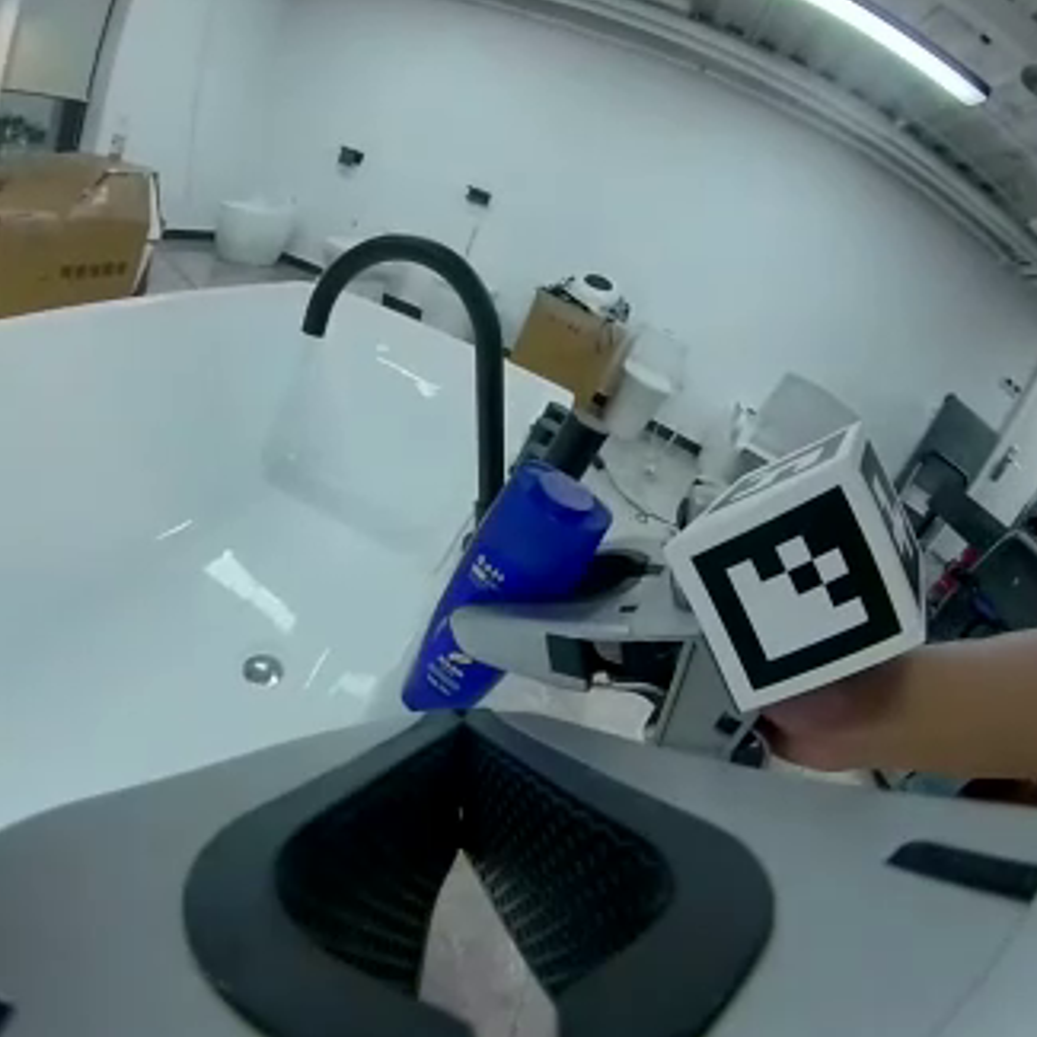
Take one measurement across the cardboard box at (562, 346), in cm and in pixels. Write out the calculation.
Real span ≈ 61.6 cm
Edge pixels: (526, 327), (613, 374)
Span in the image = √((613 - 526)² + (374 - 327)²) = 99 px
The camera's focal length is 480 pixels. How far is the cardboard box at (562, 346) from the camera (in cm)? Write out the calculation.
Depth = focal length · real span / span in the image = 480 · 61.6 / 99 = 298.7 cm
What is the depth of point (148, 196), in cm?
184.1
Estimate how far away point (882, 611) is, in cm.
11.9
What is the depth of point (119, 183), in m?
1.70
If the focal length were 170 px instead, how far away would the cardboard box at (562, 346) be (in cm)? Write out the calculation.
Depth = focal length · real span / span in the image = 170 · 61.6 / 99 = 105.8 cm
